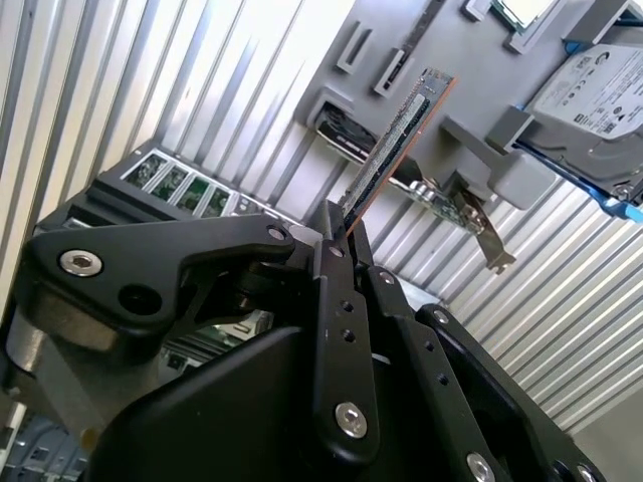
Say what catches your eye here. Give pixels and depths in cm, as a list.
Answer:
- card (452, 206): 33.9 cm
- ram (397, 141): 12.8 cm
- drive (593, 100): 27.9 cm

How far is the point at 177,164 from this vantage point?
1.162ft

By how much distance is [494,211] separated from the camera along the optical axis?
0.405 m

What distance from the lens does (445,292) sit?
455 mm

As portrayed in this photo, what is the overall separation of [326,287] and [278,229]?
2.6 cm

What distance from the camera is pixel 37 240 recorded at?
66 millimetres

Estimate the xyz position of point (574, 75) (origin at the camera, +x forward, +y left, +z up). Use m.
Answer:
(0.305, -0.197, 0.128)

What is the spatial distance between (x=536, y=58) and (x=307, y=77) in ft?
0.628

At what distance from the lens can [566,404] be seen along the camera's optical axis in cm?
54.9

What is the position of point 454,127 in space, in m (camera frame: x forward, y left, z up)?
(0.326, -0.111, 0.093)

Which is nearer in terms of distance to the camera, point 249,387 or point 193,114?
point 249,387

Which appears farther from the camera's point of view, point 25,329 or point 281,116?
point 281,116

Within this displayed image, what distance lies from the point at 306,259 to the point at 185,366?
1.398ft

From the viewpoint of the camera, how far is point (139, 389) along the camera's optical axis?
6.5 cm

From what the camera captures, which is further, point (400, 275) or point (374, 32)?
point (400, 275)

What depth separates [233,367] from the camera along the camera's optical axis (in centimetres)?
7.1

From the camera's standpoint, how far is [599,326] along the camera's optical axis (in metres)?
0.484

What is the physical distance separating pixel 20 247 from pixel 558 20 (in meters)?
0.544
